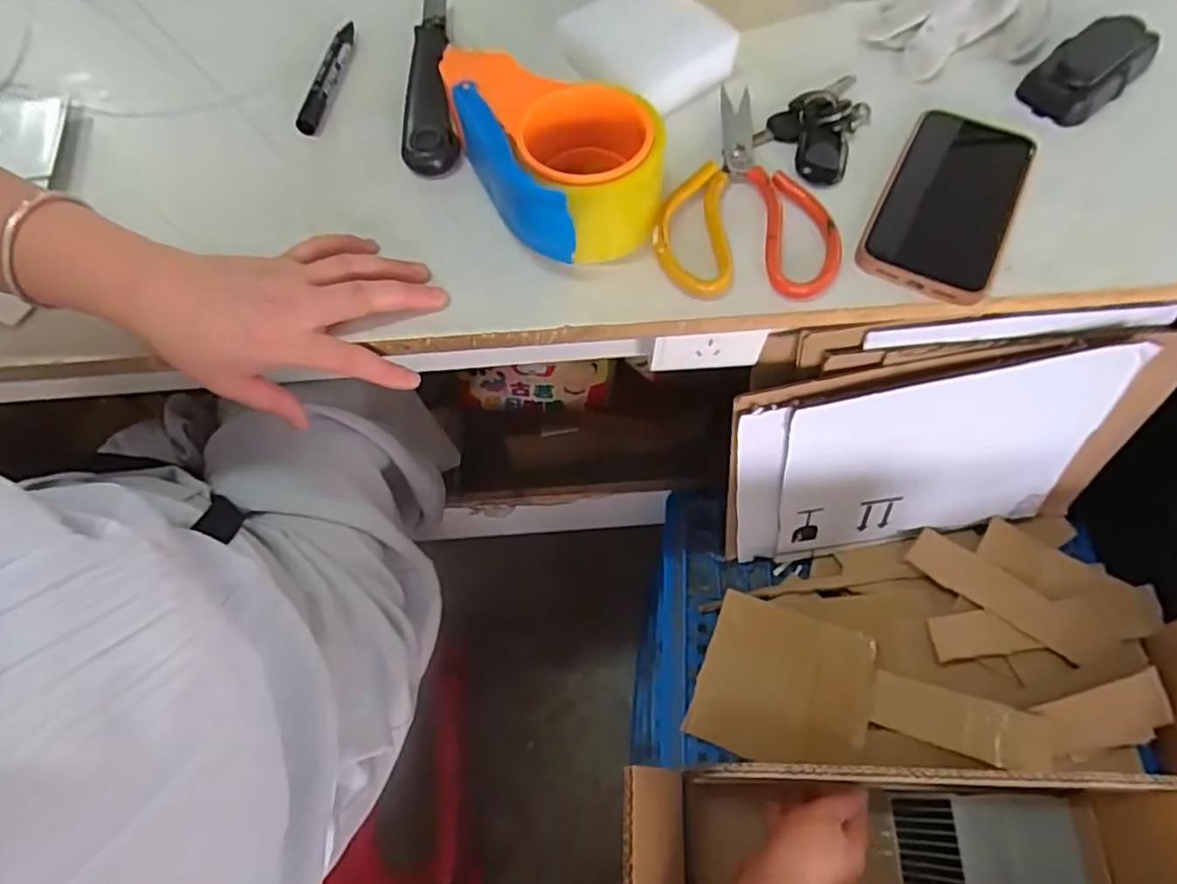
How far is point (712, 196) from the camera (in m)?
0.43
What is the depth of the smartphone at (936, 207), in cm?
42.6
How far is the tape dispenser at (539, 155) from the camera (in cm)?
42.5
